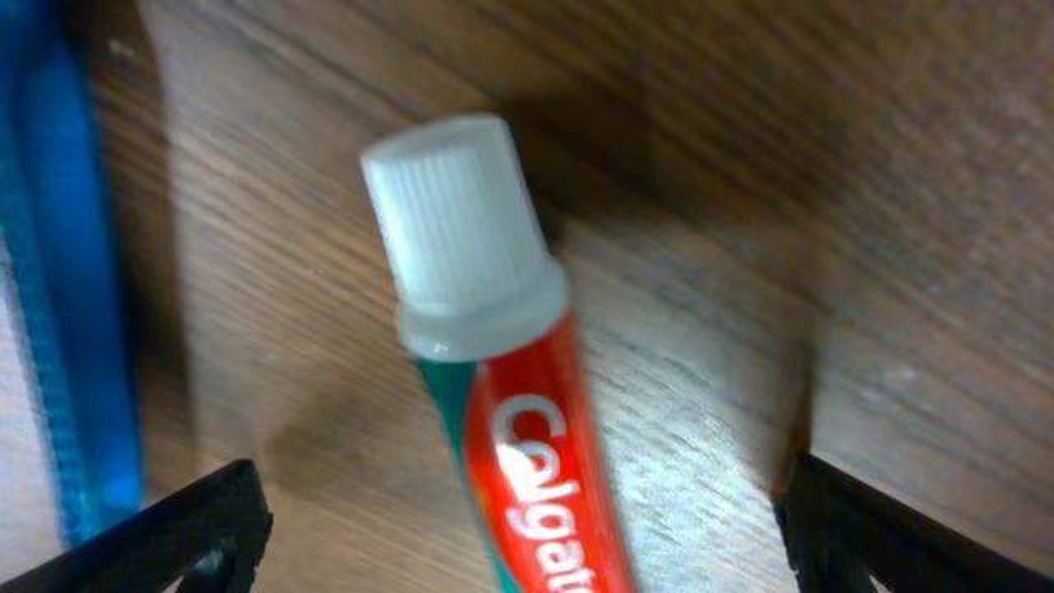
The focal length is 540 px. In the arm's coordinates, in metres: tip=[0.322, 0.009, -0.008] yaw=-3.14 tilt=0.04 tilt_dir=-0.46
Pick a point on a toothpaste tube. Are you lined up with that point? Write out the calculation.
Toothpaste tube: pixel (481, 280)
Where the gripper would land: (522, 487)
Offset right in the image: about -0.004 m
Offset up in the image: about 0.048 m
Image right, in the arm's axes = (cos(yaw), sin(yaw)) = (cos(-3.14), sin(-3.14)) = (-1.000, -0.002)
Image up, in the arm's axes = (-sin(yaw), cos(yaw)) = (0.002, -1.000)
Move = offset right * image right + offset up * image up = -0.004 * (-1.000, -0.002) + 0.048 * (0.002, -1.000) = (0.004, -0.048) m
Target = tip + move = (0.322, 0.009) + (0.004, -0.048) = (0.326, -0.039) m
Distance to move = sqrt(0.004^2 + (-0.048)^2) = 0.048 m
Lined up (within 0.02 m)? 0.048 >= 0.02, so no
